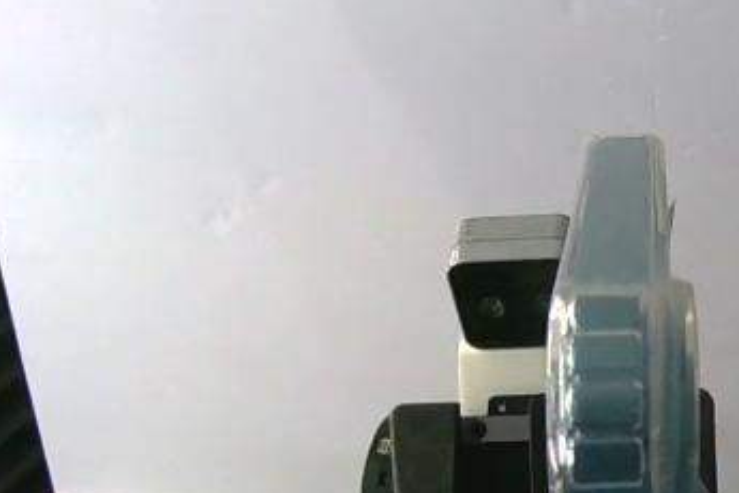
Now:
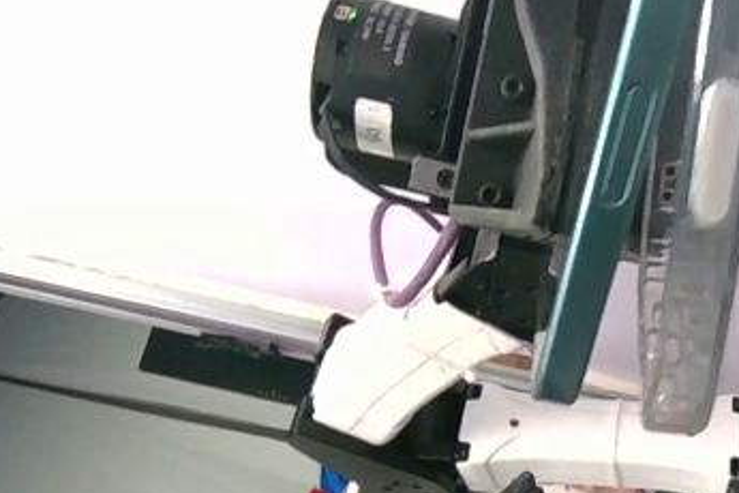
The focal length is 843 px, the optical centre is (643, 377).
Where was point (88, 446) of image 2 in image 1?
out of view
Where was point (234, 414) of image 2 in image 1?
out of view
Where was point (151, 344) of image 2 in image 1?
out of view
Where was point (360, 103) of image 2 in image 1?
moved
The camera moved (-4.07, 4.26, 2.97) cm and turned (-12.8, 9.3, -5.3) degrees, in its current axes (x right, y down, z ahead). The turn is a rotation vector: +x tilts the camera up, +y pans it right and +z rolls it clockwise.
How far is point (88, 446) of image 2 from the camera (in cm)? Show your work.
In image 1: out of view, so can't triangulate
Depth ≈ 302.8 cm
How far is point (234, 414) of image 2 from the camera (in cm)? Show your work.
In image 1: out of view, so can't triangulate
Depth ≈ 324.1 cm
